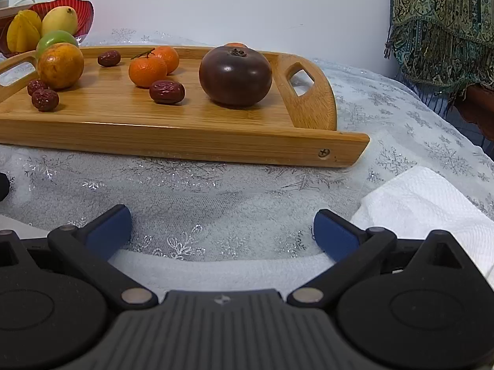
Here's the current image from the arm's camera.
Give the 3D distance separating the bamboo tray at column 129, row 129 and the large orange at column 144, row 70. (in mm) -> 113 millimetres.
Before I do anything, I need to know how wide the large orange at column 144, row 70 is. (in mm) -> 39 millimetres.
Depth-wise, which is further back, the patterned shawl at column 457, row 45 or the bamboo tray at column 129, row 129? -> The patterned shawl.
